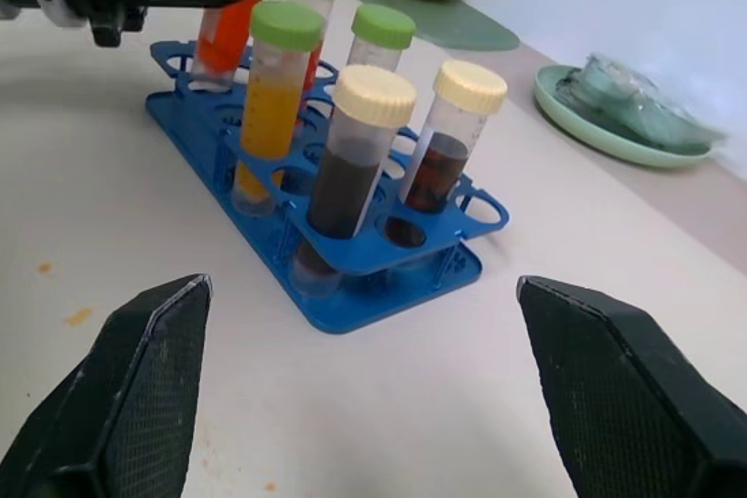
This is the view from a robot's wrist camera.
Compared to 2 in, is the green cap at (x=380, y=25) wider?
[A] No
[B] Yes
A
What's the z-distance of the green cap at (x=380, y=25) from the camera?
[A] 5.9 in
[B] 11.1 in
B
